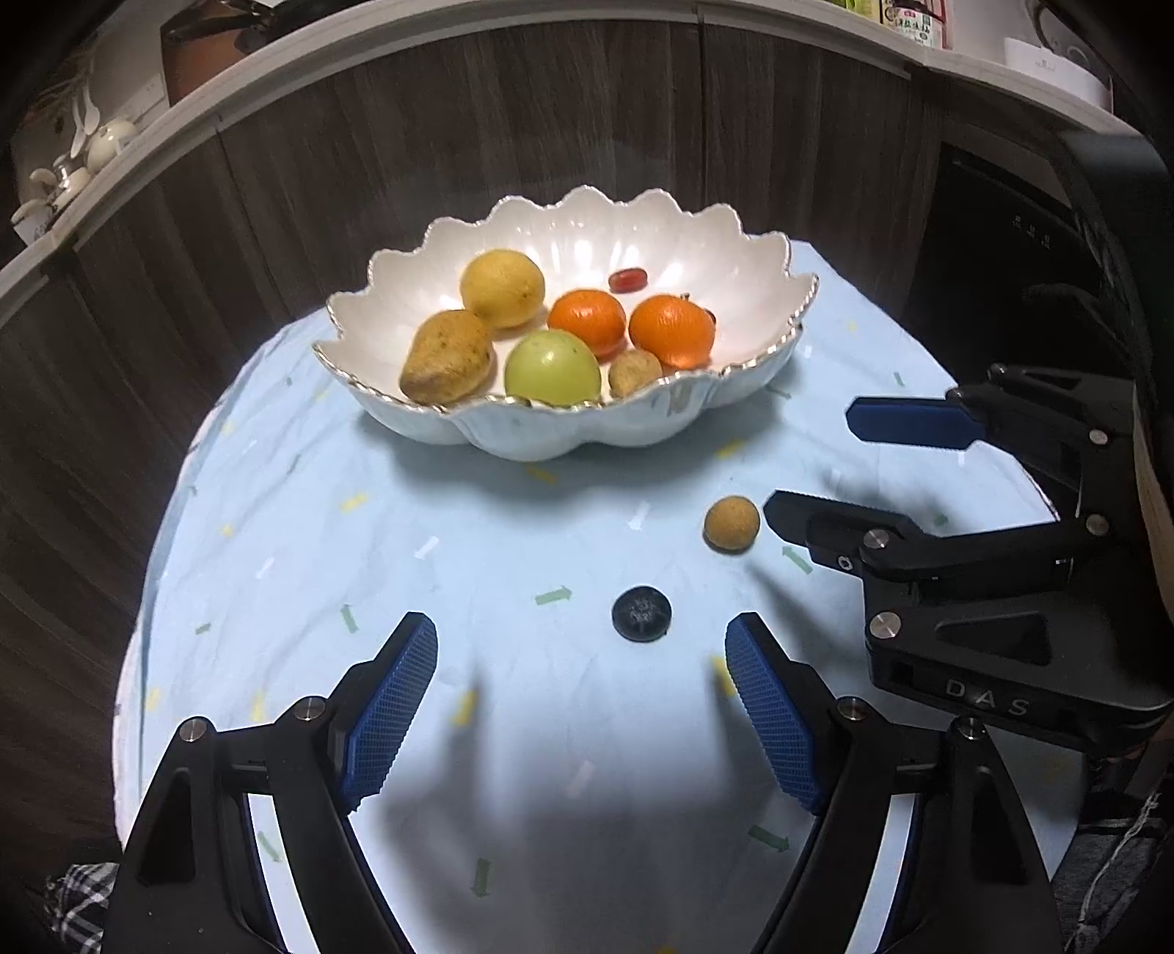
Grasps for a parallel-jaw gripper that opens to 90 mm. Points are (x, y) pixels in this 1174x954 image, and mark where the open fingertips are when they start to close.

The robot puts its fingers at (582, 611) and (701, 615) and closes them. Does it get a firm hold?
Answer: Yes

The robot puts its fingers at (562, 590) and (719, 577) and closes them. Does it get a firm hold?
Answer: No

